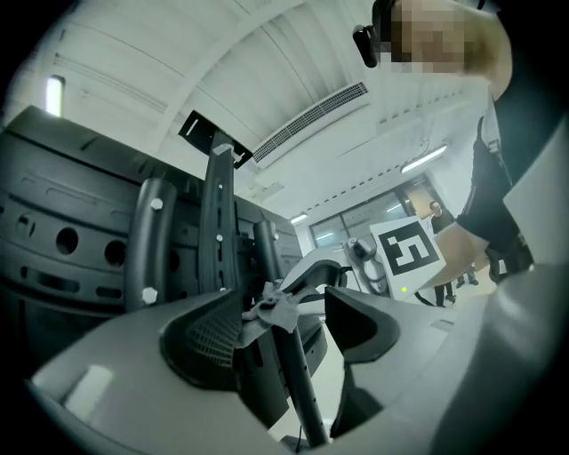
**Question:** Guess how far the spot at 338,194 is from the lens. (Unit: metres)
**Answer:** approximately 3.224 m

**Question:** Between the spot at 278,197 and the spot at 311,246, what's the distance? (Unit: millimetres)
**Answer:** approximately 1756 mm

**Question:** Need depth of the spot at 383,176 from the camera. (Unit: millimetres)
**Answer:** approximately 2746 mm

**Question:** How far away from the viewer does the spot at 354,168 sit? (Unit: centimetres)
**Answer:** approximately 237.4 cm

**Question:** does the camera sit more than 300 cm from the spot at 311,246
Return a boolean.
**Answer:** true

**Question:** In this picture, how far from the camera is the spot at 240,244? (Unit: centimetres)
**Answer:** approximately 26.8 cm

